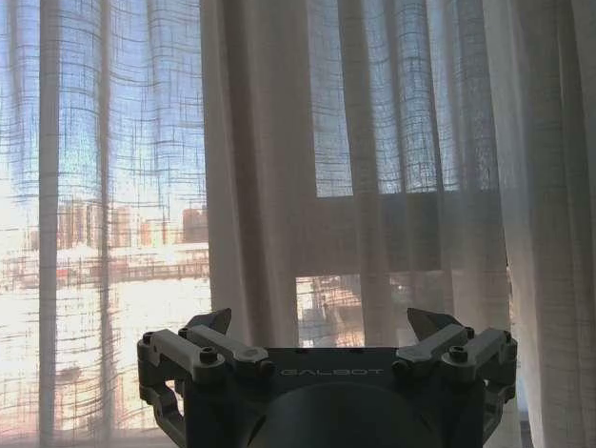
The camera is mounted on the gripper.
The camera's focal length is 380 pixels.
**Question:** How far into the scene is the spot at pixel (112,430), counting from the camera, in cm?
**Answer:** 65.2 centimetres, roughly.

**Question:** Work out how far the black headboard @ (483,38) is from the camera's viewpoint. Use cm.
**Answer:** No black headboard in view, so I can't say.

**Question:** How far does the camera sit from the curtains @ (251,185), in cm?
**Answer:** It's about 69.5 centimetres away.

